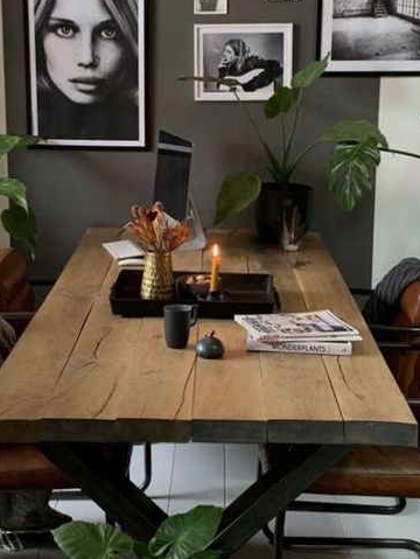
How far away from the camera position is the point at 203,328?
294 cm

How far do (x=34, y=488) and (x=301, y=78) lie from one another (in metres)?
1.93

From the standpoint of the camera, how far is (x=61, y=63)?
4.35 m

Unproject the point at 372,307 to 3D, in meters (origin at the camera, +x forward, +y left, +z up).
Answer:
(3.63, -0.55, -0.09)

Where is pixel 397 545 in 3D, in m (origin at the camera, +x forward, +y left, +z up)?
(3.35, -0.58, -0.83)

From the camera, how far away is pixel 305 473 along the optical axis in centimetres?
244

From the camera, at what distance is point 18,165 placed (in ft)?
14.6

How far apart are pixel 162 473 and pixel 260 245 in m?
0.92

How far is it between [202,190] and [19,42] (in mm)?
957

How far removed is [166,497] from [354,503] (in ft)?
2.12

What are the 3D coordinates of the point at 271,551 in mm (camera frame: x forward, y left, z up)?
(3304, -187, -832)

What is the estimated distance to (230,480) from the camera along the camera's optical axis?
3.88 metres

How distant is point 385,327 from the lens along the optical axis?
323cm

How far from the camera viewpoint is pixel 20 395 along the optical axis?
7.97 ft

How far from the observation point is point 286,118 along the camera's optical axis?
4.40 m

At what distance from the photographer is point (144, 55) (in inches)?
171

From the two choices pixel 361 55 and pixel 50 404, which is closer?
pixel 50 404

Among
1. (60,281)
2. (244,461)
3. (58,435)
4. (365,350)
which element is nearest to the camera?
(58,435)

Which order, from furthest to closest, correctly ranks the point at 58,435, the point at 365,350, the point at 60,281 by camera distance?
the point at 60,281, the point at 365,350, the point at 58,435

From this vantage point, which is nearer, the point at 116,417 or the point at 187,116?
the point at 116,417

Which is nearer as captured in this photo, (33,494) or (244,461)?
(33,494)

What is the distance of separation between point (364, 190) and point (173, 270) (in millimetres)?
1345

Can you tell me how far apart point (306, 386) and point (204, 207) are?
211 cm
